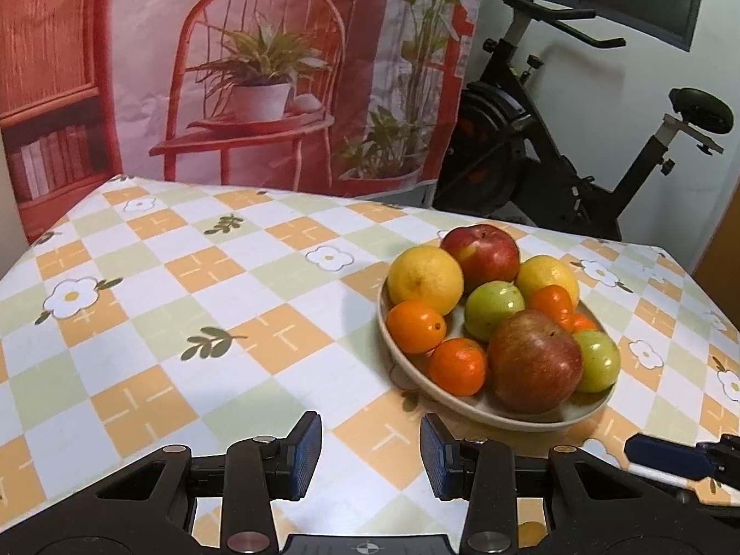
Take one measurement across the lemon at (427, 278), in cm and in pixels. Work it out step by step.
True size ≈ 5.5 cm
Edge pixels: (389, 269), (463, 287)
Size in the image = √((463 - 389)² + (287 - 269)²) = 76 px
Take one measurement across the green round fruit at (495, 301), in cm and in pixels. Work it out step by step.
True size ≈ 4.8 cm
Edge pixels: (466, 329), (514, 285)
Size in the image = √((514 - 466)² + (329 - 285)²) = 65 px
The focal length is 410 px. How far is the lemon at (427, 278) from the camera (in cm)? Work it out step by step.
Depth = focal length × true size / size in the image = 410 × 5.5 / 76 = 29.7 cm
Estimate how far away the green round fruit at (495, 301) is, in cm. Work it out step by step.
Depth = focal length × true size / size in the image = 410 × 4.8 / 65 = 30.3 cm
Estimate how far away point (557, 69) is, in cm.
118.4
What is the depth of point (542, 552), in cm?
5.4
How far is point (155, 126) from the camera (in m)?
0.618
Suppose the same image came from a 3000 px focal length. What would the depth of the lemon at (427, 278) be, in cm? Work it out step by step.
Depth = focal length × true size / size in the image = 3000 × 5.5 / 76 = 217.1 cm
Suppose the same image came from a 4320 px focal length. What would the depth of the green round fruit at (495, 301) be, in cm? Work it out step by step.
Depth = focal length × true size / size in the image = 4320 × 4.8 / 65 = 319.0 cm
